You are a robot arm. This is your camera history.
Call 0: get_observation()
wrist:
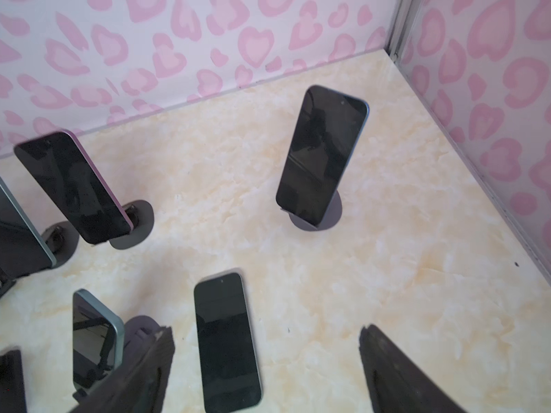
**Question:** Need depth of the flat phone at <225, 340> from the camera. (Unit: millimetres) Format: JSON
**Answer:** {"answer_mm": 291}

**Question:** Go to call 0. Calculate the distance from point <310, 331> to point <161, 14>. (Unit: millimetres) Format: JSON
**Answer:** {"answer_mm": 525}

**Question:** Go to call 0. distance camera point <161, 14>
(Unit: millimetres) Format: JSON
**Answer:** {"answer_mm": 389}

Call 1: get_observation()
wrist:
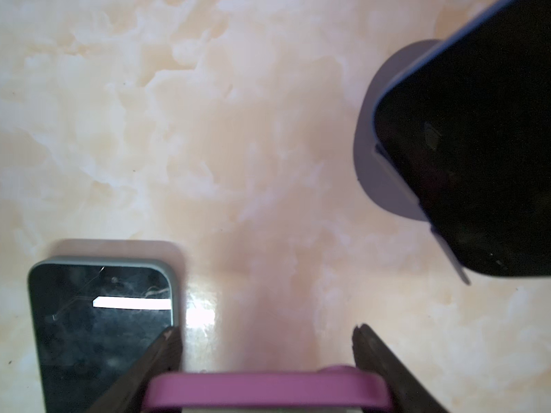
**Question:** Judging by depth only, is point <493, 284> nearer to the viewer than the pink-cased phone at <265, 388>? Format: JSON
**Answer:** {"answer": false}

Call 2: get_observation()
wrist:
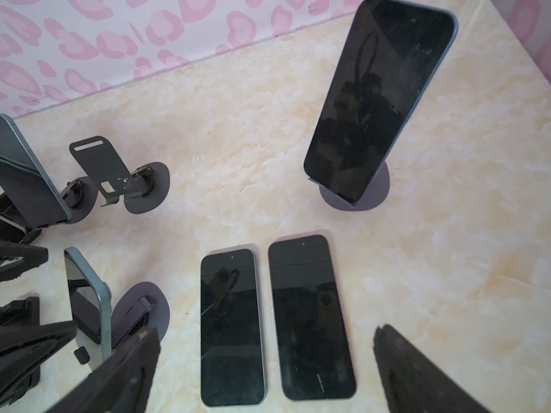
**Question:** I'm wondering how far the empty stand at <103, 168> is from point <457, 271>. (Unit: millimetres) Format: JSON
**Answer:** {"answer_mm": 417}

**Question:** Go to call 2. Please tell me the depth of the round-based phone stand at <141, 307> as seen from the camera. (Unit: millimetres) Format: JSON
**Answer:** {"answer_mm": 274}

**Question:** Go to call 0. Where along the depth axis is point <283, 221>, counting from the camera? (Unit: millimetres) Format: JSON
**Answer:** {"answer_mm": 361}

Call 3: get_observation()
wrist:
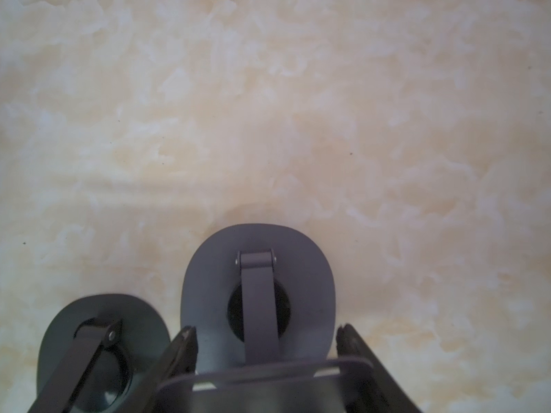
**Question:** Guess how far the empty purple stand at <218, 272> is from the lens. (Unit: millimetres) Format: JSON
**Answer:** {"answer_mm": 128}

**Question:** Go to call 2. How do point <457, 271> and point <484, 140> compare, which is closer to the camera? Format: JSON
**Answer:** {"answer": "point <457, 271>"}

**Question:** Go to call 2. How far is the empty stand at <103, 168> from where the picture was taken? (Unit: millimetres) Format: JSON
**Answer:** {"answer_mm": 284}

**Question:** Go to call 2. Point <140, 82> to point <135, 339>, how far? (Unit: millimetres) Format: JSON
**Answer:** {"answer_mm": 526}

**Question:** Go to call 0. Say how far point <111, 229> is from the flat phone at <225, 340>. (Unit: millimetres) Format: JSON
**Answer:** {"answer_mm": 216}

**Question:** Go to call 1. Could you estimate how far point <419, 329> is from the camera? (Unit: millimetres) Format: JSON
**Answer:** {"answer_mm": 141}

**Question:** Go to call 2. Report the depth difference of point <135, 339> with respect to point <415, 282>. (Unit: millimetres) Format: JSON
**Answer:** {"answer_mm": -160}

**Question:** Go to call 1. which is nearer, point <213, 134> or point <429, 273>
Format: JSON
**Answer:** {"answer": "point <213, 134>"}

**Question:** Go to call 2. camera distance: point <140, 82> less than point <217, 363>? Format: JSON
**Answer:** {"answer": false}

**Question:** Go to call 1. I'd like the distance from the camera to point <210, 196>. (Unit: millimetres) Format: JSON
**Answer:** {"answer_mm": 118}

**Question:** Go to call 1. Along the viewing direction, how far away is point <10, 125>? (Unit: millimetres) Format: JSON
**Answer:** {"answer_mm": 104}

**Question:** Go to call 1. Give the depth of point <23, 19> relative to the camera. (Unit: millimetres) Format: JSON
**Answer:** {"answer_mm": 99}

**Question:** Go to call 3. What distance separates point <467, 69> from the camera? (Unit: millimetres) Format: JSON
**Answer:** {"answer_mm": 153}

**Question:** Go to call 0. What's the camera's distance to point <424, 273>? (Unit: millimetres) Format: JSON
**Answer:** {"answer_mm": 311}

